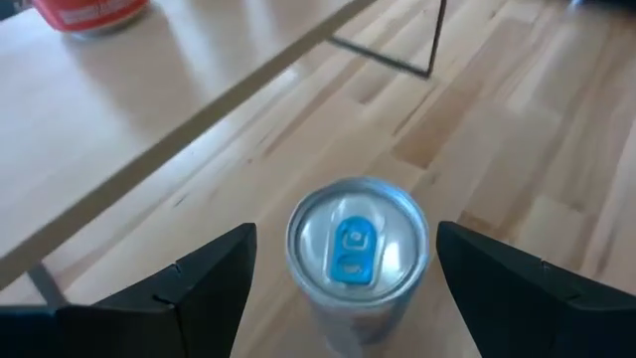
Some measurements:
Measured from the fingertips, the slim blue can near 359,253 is 0.6 cm away.
